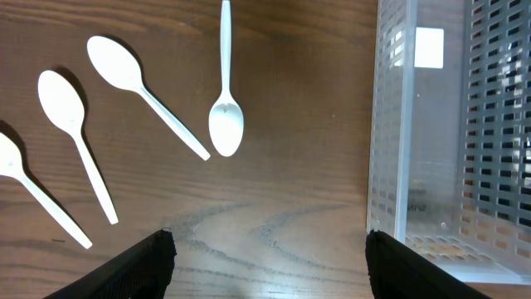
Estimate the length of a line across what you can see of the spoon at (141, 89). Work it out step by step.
Real size ≈ 17.5 cm
Edges: (90, 38), (208, 157)
Apparent size = √((208 - 90)² + (157 - 38)²) = 168 px
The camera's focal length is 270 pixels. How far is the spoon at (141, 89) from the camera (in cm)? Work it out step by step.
Distance from the camera = focal length × real size / apparent size = 270 × 17.5 / 168 = 28.1 cm
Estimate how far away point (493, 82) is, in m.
0.268
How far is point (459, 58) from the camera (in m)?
0.307
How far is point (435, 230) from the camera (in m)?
0.307
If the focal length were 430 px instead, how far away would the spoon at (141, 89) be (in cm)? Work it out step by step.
Distance from the camera = focal length × real size / apparent size = 430 × 17.5 / 168 = 44.8 cm
